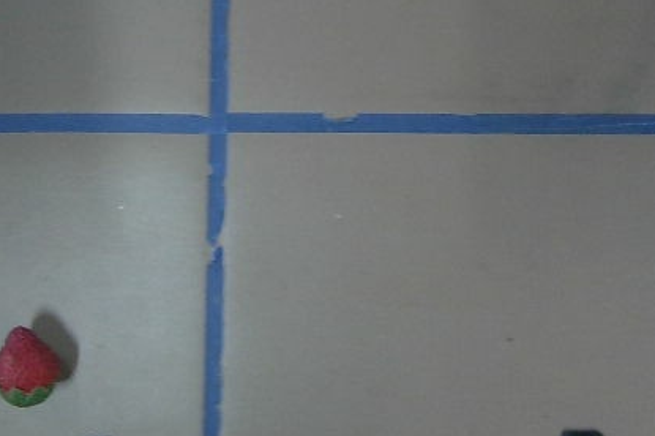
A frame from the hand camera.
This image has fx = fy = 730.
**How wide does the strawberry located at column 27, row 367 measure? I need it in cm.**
3.4cm

